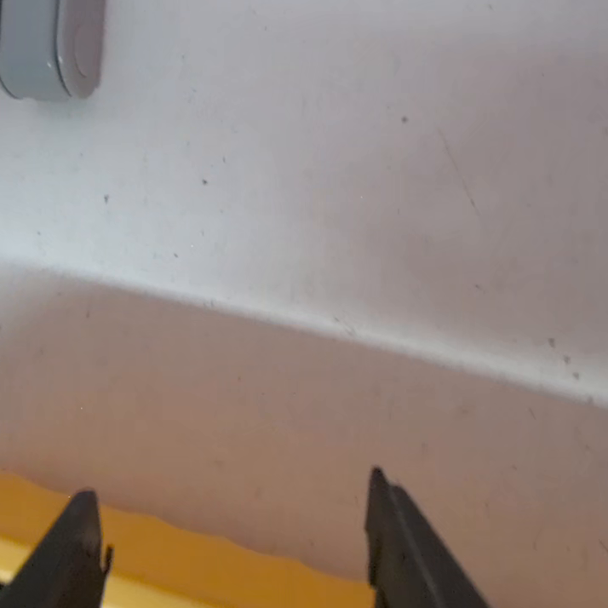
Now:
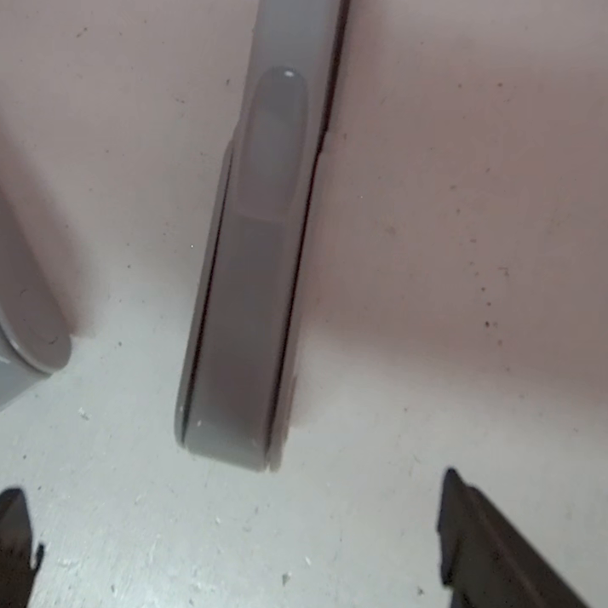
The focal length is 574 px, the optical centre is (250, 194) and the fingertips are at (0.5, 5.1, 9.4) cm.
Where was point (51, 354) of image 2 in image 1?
out of view
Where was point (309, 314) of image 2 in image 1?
[103, 2]
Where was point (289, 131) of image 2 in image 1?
out of view
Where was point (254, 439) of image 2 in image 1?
[49, 61]
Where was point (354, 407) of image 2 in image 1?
[144, 62]
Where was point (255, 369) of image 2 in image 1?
[38, 3]
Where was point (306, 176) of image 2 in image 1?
out of view
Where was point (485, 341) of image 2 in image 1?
out of view
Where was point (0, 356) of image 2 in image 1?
out of view
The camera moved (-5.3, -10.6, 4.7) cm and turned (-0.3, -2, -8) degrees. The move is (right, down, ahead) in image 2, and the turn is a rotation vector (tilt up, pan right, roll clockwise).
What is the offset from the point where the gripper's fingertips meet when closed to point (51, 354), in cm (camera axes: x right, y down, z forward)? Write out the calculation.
Match in image 1: out of view, so can't triangulate
Depth by eye ≈ 16.2 cm
Right of the camera ≈ -5.6 cm
Down from the camera ≈ 4.2 cm
From the fingertips = (right, down, depth) - fingertips = (-5.6, 4.2, 16.2) - (0.5, 5.1, 9.4) = (-6.1, -0.9, 6.8) cm
Between the fingers? no
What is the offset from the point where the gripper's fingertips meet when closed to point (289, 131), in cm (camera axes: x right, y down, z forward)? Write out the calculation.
Match in image 1: out of view, so can't triangulate
Depth by eye ≈ 14.6 cm
Right of the camera = (x - centre x) × depth / focal length = (289 - 250) × 14.6 / 574 = 1.0 cm
Down from the camera = (y - centre y) × depth / focal length = (131 - 194) × 14.6 / 574 = -1.6 cm
From the fingertips = (right, down, depth) - fingertips = (1.0, -1.6, 14.6) - (0.5, 5.1, 9.4) = (0.5, -6.7, 5.2) cm
Between the fingers? no
